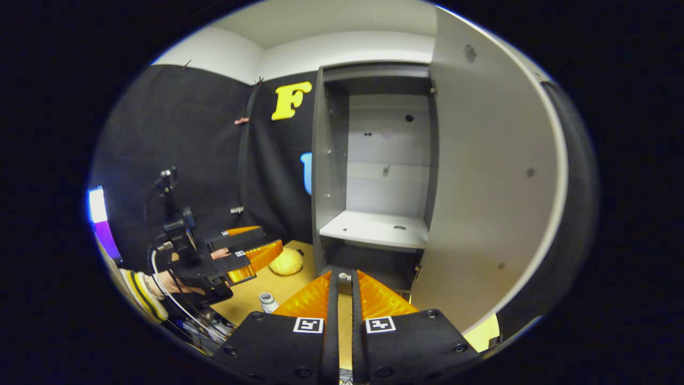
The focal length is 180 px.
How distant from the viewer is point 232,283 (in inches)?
6.85

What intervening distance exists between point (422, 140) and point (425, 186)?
18.8 cm

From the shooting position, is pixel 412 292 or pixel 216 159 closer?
pixel 412 292

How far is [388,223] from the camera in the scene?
561 mm

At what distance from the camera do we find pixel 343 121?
0.56 meters

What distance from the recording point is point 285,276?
589 mm

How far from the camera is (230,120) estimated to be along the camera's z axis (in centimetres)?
85.3

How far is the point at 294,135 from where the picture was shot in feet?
2.88

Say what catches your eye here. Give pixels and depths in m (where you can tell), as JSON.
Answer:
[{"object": "small white-capped bottle", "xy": [267, 302], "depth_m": 0.274}, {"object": "door", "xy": [491, 176]}, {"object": "cabinet", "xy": [326, 176], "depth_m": 0.492}]

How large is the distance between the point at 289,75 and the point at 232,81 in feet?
1.43

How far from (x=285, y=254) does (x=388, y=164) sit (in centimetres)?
56.3

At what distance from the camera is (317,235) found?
1.504 feet

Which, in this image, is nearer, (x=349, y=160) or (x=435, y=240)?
(x=435, y=240)

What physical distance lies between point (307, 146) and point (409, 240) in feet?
2.31

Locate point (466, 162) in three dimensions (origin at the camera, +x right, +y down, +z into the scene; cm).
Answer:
(22.5, -5.5, 26.4)

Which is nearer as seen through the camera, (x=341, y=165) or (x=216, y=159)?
(x=341, y=165)

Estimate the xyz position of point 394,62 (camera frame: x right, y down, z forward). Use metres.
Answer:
(0.141, -0.418, 0.363)

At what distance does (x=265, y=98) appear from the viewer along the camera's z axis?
90.1 centimetres
